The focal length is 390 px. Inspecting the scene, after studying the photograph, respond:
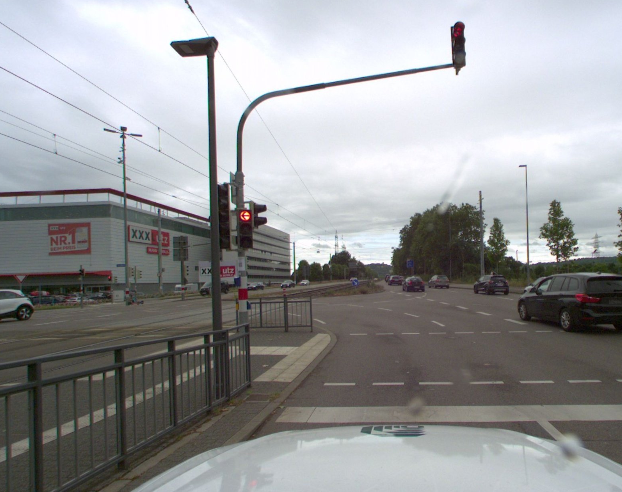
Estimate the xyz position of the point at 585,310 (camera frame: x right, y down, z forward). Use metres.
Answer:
(6.88, 1.57, 8.54)

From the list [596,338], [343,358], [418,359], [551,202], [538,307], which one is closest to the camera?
[418,359]

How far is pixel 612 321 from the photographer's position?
8003mm

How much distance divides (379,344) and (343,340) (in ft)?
3.62

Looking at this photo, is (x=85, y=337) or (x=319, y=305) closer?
(x=85, y=337)

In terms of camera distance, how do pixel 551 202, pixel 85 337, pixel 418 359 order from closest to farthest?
1. pixel 418 359
2. pixel 85 337
3. pixel 551 202

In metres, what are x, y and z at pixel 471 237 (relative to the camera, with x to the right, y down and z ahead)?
(28.31, -1.64, 64.44)

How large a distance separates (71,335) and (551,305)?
47.0 feet

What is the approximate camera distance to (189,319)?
16.8 m

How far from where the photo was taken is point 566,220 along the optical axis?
104 feet

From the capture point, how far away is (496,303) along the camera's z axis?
19145 millimetres

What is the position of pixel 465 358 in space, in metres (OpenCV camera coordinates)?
(2.91, 2.09, 6.76)

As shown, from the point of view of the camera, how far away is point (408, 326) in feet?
38.4

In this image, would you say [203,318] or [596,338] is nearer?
[596,338]

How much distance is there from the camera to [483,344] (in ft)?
26.5

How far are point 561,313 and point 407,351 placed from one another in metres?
5.28

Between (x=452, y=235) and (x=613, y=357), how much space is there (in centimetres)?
5666

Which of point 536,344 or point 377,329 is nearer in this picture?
point 536,344

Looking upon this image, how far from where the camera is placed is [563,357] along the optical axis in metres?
6.36

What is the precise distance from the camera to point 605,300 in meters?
8.23

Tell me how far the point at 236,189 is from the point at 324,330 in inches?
184

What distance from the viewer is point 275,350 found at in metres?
8.55

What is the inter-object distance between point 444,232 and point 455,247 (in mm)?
5073
